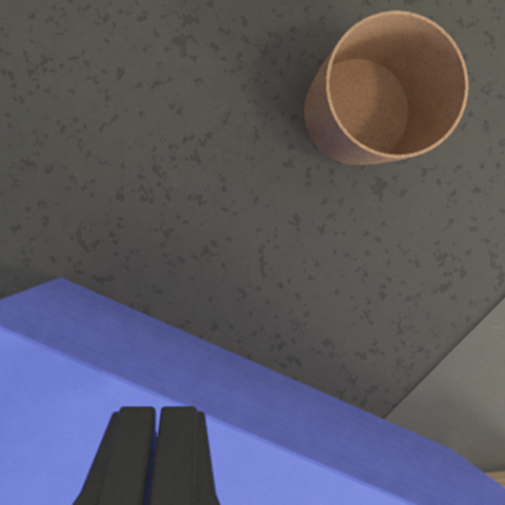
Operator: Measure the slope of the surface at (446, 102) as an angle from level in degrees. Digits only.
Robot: 87
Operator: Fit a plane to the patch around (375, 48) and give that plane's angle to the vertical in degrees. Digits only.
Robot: 5
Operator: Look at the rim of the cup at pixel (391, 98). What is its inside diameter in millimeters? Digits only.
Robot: 65
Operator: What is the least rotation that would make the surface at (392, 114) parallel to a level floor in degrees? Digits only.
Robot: 0
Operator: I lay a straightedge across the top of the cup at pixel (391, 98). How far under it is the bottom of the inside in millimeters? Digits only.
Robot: 59
